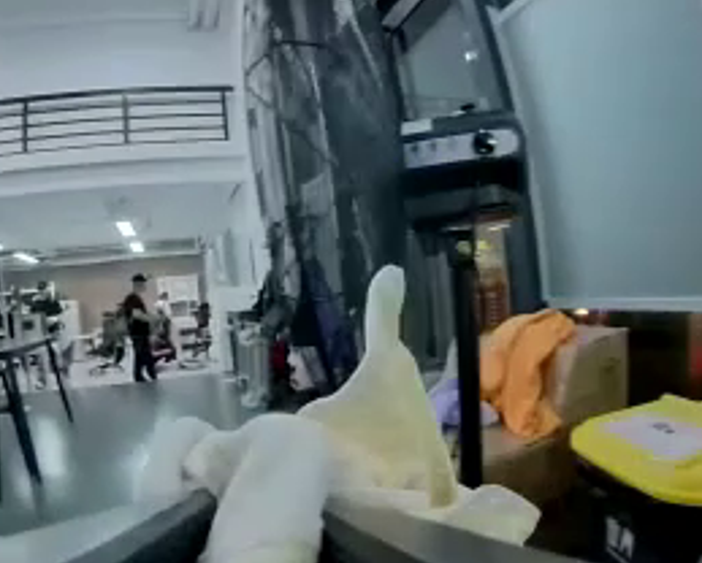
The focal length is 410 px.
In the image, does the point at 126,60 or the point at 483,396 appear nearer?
the point at 483,396

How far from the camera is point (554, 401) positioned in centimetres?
102.4

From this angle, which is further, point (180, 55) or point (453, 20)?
point (180, 55)

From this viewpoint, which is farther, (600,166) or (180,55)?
(180,55)

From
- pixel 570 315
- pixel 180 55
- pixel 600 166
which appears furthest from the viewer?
pixel 180 55

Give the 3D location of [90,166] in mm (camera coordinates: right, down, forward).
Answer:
(-3154, -1496, 4327)

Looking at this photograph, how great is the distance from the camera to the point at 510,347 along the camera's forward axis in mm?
1165

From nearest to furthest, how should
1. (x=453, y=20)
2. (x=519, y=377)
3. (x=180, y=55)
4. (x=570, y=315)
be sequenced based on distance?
(x=519, y=377) < (x=570, y=315) < (x=453, y=20) < (x=180, y=55)

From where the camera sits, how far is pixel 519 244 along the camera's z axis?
1.669 meters

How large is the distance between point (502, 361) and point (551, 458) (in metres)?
0.294

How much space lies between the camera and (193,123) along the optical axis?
501.1 cm

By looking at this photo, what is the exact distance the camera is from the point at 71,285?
4.767 meters

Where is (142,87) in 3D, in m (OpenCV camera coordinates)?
(-2.665, -2.659, 4.727)

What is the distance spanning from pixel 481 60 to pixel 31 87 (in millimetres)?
5516

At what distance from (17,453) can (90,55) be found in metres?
5.128

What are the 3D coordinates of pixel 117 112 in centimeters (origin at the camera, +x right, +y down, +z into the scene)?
(-295.0, -229.7, 459.7)

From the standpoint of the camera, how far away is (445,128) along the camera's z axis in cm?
55.3

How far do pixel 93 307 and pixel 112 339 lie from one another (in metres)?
0.736

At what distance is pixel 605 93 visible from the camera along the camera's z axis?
1311mm

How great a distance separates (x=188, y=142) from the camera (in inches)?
190.34

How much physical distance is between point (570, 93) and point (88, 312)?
5.618 metres

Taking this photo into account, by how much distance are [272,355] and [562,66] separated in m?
2.646

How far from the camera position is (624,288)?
1360mm
